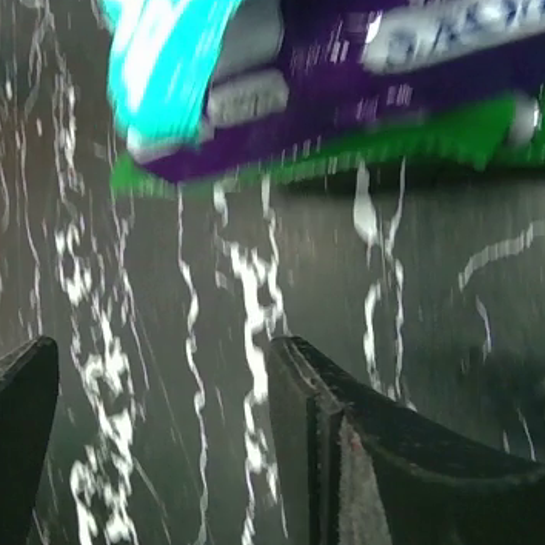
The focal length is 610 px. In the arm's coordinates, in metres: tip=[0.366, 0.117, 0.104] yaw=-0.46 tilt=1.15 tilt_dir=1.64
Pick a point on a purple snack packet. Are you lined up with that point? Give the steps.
Purple snack packet: pixel (385, 11)
Going straight down, the gripper lands at: (358, 330)
Error right in the picture ≈ 0.051 m
Error up in the picture ≈ 0.072 m
Picture right, in the arm's axes = (cos(yaw), sin(yaw)) = (cos(-0.46), sin(-0.46)) = (0.896, -0.444)
Picture up, in the arm's axes = (-sin(yaw), cos(yaw)) = (0.444, 0.896)
Move = error right × picture right + error up × picture up = 0.051 × (0.896, -0.444) + 0.072 × (0.444, 0.896) = (0.078, 0.042) m
New position = tip + move = (0.366, 0.117) + (0.078, 0.042) = (0.444, 0.159) m
Length of the move = √(0.078² + 0.042²) = 0.089 m
Lined up (within 0.02 m)? 0.089 ≥ 0.02, so no
